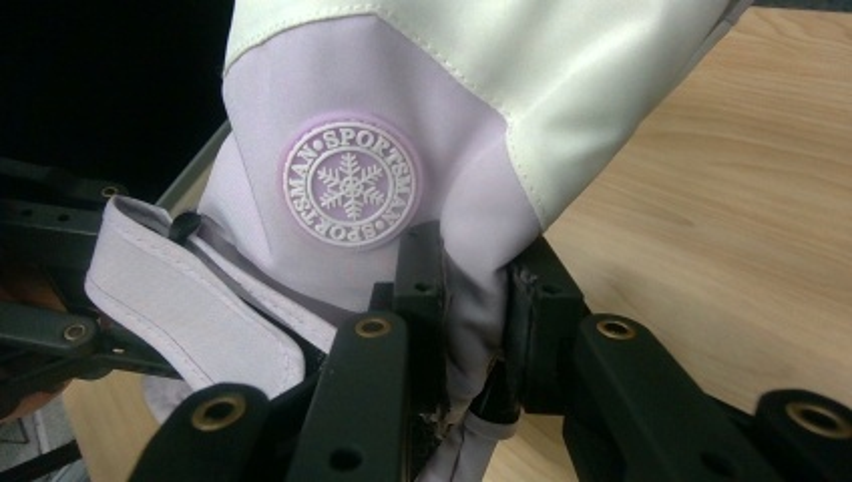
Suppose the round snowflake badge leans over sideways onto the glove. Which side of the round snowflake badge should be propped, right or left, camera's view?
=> right
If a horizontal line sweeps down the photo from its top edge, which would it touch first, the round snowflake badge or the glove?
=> the glove
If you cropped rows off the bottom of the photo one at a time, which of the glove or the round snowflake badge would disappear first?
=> the round snowflake badge
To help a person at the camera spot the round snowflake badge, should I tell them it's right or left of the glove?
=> left
